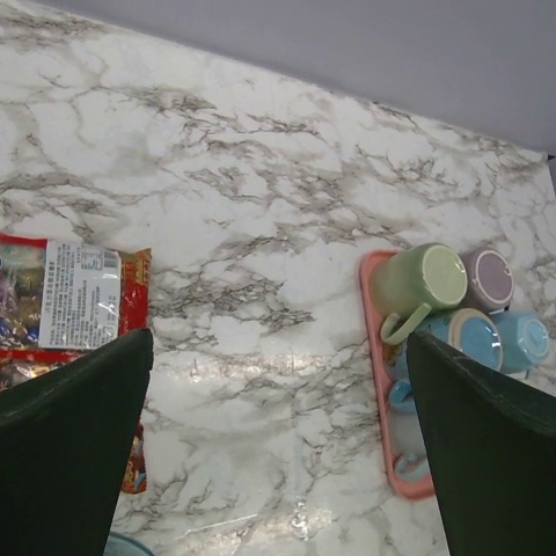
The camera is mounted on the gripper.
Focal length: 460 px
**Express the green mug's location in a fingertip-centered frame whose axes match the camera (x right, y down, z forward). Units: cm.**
[14.6, -2.2, 35.9]

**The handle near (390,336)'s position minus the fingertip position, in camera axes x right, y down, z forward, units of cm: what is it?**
[11.7, 4.4, 38.5]

